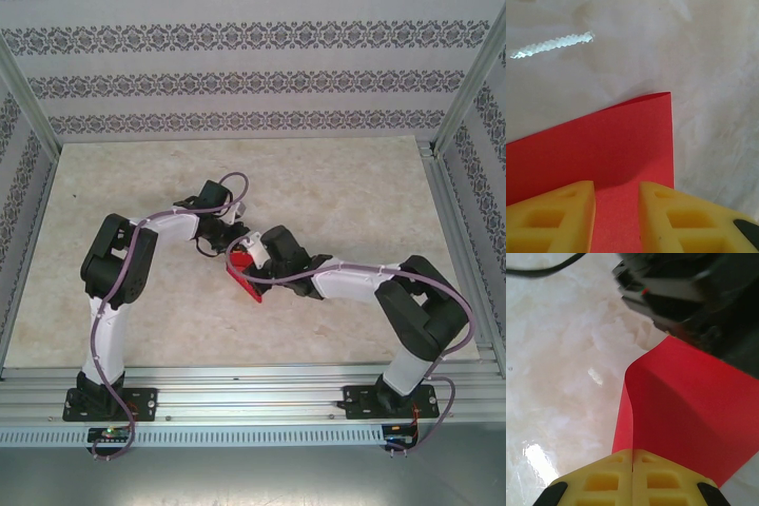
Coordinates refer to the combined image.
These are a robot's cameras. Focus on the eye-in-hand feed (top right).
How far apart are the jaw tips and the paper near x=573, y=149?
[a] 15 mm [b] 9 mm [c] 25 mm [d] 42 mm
c
